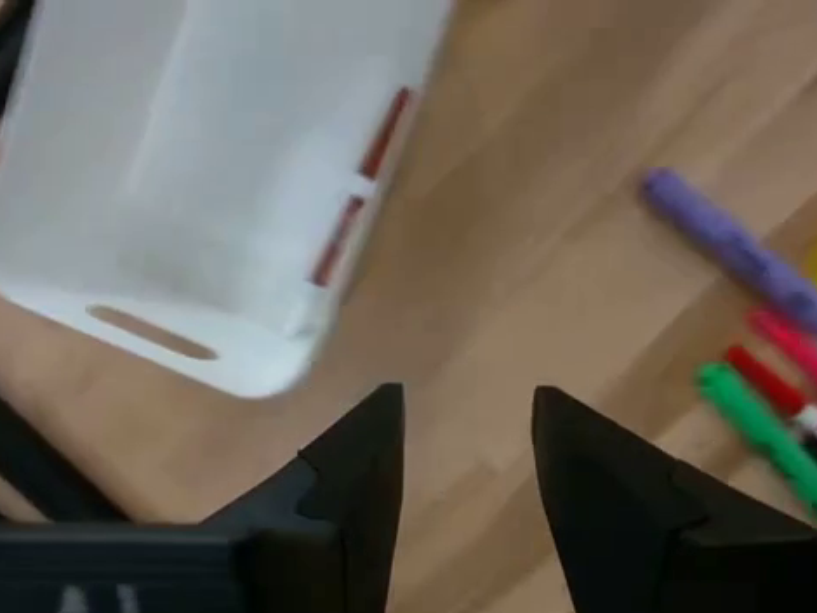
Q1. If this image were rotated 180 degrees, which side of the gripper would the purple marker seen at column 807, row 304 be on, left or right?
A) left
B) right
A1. A

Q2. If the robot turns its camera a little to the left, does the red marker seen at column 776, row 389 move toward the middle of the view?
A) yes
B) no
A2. B

